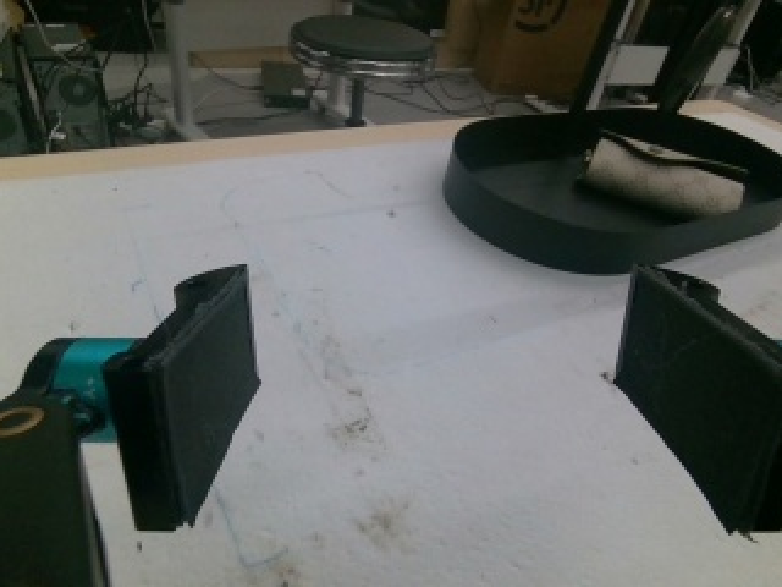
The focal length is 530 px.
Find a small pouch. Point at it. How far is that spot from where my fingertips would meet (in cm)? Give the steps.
Where the fingertips would meet: at (436, 328), depth: about 11.4 cm
Small pouch: at (680, 184), depth: about 36.1 cm
Ahead = object depth - fingertip depth = 36.1 - 11.4 = 24.7 cm
Right of the fingertips: about 18.8 cm
Down from the fingertips: about -8.2 cm
Total distance = sqrt(ahead^2 + right^2 + down^2) = sqrt(24.7^2 + 18.8^2 + (-8.2)^2) = 32.1 cm
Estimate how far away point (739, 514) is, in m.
0.074
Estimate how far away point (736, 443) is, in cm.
7.5
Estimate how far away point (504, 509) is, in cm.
18.3
